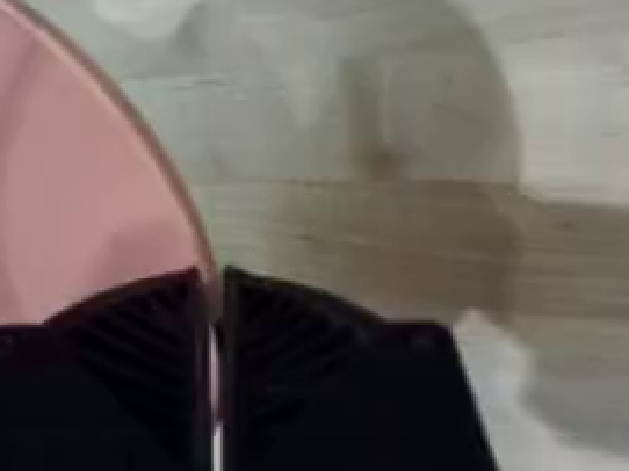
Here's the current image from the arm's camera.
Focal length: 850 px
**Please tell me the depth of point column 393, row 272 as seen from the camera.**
Estimated at 12.7 inches.

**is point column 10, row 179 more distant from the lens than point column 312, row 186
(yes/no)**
no

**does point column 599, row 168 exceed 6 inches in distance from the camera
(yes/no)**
yes

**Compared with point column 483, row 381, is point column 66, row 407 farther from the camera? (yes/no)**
no

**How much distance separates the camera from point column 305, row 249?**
Around 13.5 inches.

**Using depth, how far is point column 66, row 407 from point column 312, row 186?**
Looks like 8.2 inches.

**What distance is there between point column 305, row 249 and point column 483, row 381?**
That's roughly 3.3 inches.

